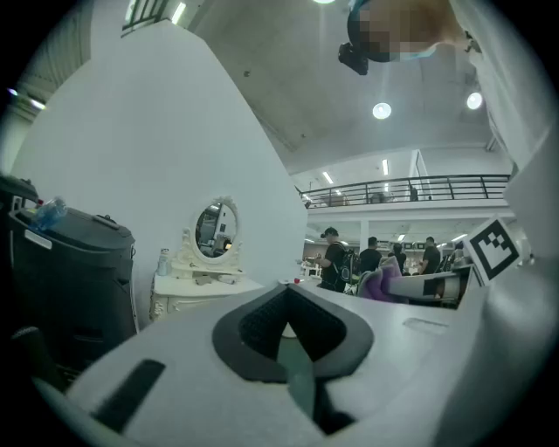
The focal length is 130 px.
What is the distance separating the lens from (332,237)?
206.1 centimetres

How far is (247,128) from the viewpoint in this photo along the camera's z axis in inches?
62.63

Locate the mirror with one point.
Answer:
(213,230)

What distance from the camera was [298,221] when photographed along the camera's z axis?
8.254ft

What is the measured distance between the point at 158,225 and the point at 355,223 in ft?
15.01

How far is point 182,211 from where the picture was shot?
1.03 m

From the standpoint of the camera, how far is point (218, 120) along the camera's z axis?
4.096ft

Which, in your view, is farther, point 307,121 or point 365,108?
point 307,121

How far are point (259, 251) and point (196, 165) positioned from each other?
1.26 m

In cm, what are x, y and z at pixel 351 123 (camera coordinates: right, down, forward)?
(235.4, -330.6, 357.8)

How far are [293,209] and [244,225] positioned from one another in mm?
1112

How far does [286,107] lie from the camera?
149.28 inches

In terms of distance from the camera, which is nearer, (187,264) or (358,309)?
(358,309)

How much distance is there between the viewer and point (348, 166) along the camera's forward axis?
4.96 meters

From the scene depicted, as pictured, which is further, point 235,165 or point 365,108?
point 365,108

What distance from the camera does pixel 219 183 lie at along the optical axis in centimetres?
130.9

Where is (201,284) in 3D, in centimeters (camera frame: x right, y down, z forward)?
(-66.7, 52.6, 93.3)

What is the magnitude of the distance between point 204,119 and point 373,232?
5049 mm
